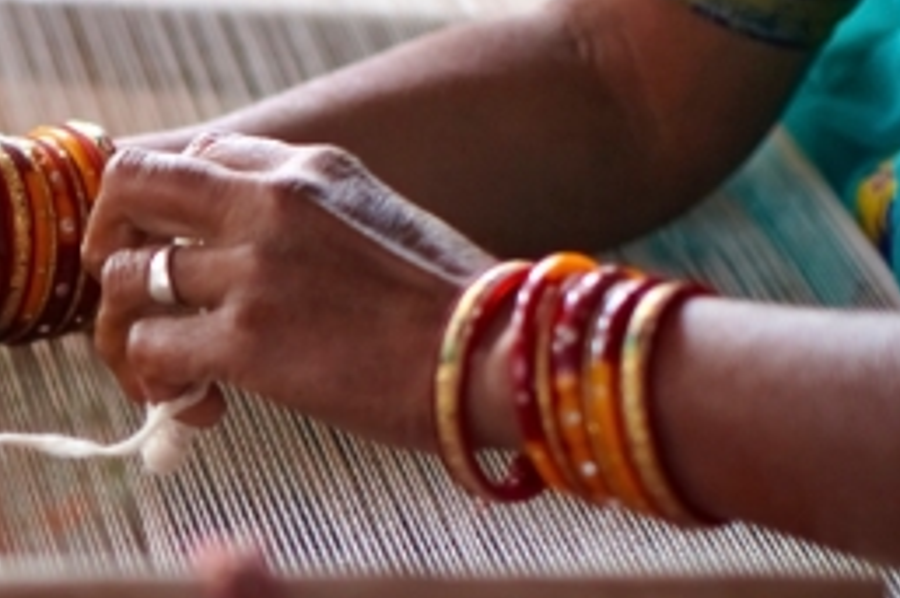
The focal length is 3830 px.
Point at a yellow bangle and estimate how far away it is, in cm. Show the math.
Location: (460, 389)
Endpoints: (474, 281), (478, 498)
Apparent span = √((478 - 474)² + (498 - 281)²) = 217 px
Physical span ≈ 6.4 cm
Distance from the camera = focal length · physical span / apparent span = 3830 · 6.4 / 217 = 113.0 cm
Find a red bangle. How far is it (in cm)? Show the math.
Location: (642, 400)
Endpoints: (646, 295), (667, 519)
Apparent span = √((667 - 646)² + (519 - 295)²) = 225 px
Physical span ≈ 6.5 cm
Distance from the camera = focal length · physical span / apparent span = 3830 · 6.5 / 225 = 110.6 cm
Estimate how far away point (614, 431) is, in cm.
110.4
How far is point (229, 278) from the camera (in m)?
1.193
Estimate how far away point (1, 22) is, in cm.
162.2
